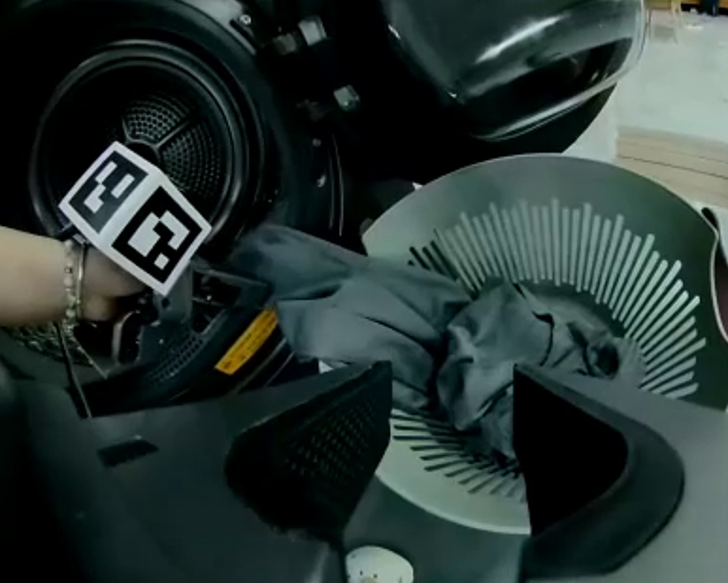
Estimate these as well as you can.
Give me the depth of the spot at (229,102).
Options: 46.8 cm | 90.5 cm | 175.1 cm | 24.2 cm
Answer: 24.2 cm
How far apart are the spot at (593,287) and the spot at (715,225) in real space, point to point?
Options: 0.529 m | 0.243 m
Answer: 0.243 m
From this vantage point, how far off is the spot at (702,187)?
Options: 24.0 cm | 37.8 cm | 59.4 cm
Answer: 37.8 cm
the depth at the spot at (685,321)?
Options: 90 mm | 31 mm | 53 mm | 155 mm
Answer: 155 mm
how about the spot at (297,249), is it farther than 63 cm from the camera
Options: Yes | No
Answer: No
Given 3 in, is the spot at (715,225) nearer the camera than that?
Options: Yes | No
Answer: No
